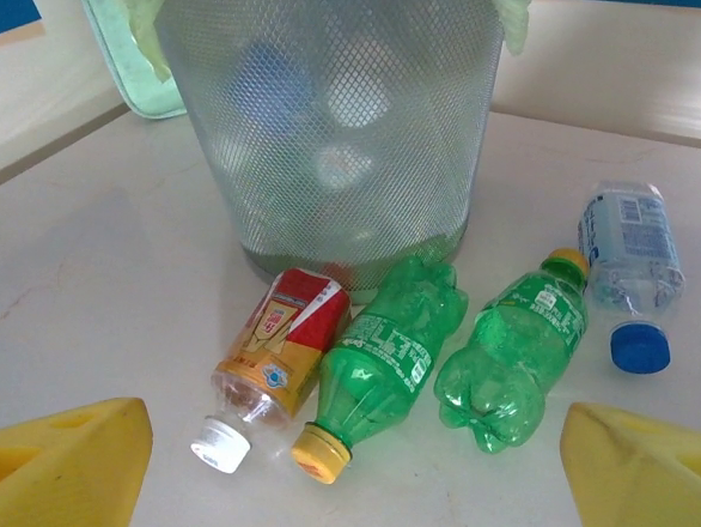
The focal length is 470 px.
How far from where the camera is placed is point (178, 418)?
0.318 m

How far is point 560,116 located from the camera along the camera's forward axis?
58.6 cm

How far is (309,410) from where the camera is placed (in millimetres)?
316

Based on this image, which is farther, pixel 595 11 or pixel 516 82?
pixel 516 82

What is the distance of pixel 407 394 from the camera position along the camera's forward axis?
27.2cm

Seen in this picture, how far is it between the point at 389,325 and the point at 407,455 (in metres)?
0.081

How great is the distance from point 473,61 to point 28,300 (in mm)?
408

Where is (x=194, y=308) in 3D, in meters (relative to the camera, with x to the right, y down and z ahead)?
(-0.129, 0.037, 0.388)

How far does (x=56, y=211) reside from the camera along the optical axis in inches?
19.73

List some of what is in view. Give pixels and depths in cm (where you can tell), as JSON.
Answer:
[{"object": "clear bottle", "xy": [626, 250]}, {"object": "bin", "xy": [329, 125], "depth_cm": 26.0}, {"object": "red-labelled bottle", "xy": [279, 340], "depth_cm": 28.7}]

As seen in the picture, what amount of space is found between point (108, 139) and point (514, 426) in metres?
0.595

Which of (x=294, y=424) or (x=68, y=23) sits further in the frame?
(x=68, y=23)

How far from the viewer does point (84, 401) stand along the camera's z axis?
0.332 metres

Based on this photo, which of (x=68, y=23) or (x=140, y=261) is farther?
(x=68, y=23)

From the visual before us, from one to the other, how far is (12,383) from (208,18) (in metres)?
0.301

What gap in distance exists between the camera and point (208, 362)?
34.9 cm

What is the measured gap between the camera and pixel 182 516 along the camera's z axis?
0.273 meters

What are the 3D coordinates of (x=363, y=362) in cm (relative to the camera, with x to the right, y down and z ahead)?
(0.7, 5.7, 27.3)
